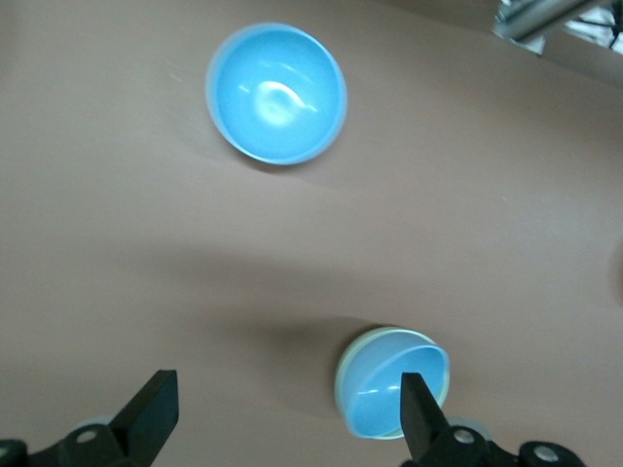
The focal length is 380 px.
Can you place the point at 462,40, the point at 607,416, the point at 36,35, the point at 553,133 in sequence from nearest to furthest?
the point at 36,35
the point at 462,40
the point at 553,133
the point at 607,416

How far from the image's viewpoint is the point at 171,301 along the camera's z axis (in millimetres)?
427

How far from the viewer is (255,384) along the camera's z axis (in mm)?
457

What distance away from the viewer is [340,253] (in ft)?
1.50

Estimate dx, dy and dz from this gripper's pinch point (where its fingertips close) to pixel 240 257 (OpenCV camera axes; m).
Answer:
(-0.075, -0.040, 0.272)

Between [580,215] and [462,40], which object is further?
[580,215]

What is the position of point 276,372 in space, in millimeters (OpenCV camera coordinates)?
(-46, 164, 460)

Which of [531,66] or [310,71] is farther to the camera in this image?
[531,66]

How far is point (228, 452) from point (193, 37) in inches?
19.06

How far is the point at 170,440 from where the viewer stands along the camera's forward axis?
444 mm

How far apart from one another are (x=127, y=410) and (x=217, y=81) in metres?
0.33

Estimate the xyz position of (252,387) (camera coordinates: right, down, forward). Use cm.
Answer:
(-7.5, 18.2, 45.7)

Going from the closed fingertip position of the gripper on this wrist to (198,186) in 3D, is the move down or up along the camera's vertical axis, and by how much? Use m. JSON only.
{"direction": "up", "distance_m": 0.119}

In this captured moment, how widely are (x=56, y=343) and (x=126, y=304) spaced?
83mm

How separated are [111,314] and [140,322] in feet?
0.10

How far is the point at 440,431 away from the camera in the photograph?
11.1 centimetres

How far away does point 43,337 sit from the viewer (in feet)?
1.33

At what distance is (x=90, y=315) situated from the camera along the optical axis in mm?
412

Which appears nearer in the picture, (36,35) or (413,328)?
(36,35)

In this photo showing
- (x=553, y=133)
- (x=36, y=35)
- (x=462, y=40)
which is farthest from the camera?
(x=553, y=133)

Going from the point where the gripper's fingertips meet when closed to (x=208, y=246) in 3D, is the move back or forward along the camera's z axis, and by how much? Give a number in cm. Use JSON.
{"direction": "forward", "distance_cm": 26.4}

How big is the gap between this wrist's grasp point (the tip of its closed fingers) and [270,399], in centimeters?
33.1

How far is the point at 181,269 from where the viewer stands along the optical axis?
0.43 metres

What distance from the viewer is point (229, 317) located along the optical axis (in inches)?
17.39

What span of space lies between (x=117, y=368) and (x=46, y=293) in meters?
0.11

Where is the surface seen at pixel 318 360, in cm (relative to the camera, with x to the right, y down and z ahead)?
(0.5, 15.2, 46.8)

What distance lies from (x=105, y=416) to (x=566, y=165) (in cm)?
64.9
